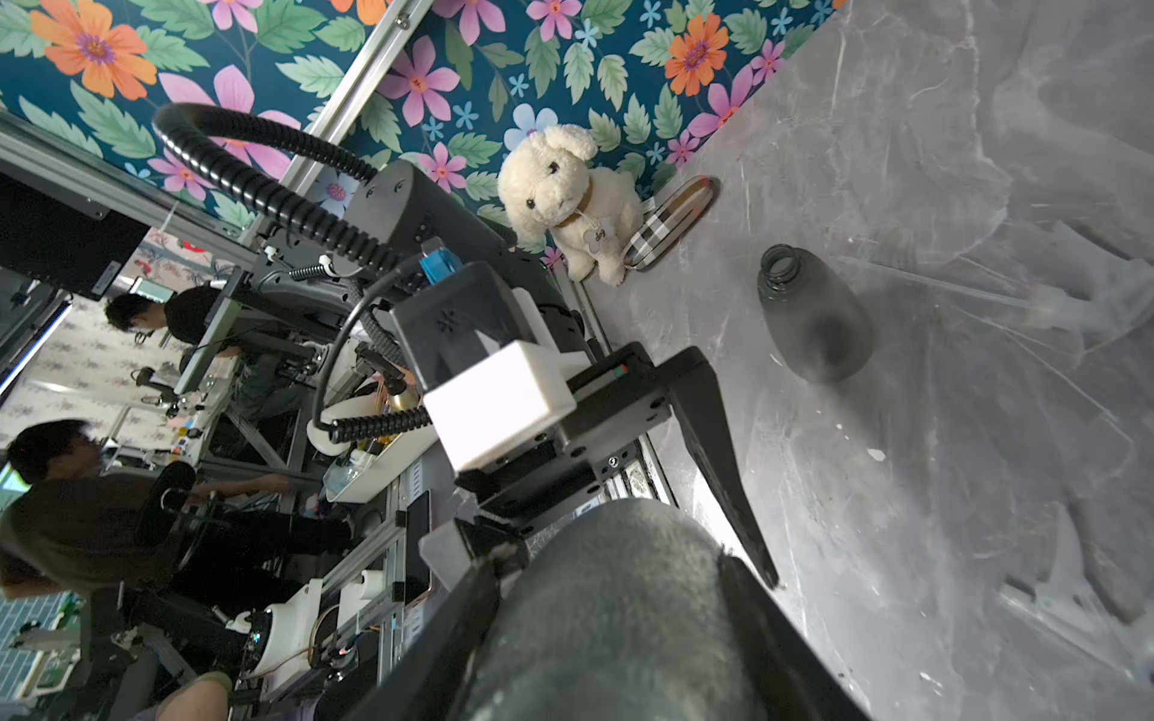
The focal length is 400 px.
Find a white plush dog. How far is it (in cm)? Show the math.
Location: (562, 199)
Opposite edges: (518, 146), (622, 259)
Size in pixels = √((622 - 518)² + (259 - 146)²) = 154 px
True size ≈ 20.7 cm
Depth = focal length × true size / size in pixels = 400 × 20.7 / 154 = 53.8 cm
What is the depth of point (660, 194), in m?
0.654
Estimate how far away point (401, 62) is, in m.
0.504
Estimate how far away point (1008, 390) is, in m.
0.313
